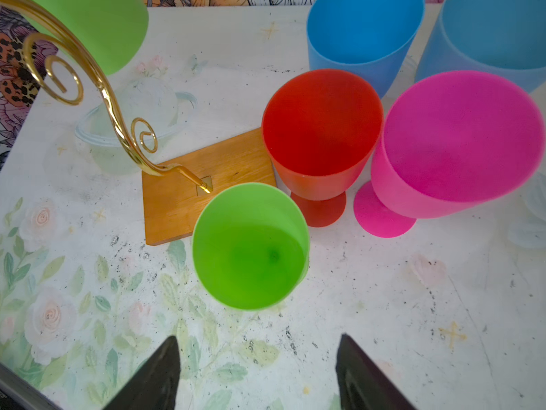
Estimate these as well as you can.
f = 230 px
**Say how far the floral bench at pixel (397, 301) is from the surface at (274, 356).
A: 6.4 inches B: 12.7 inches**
A

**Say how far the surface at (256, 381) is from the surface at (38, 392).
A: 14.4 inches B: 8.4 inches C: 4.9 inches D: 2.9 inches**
A

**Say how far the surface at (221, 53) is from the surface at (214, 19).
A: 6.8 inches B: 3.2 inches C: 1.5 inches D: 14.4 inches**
B

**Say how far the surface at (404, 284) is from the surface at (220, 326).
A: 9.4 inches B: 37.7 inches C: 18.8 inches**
A

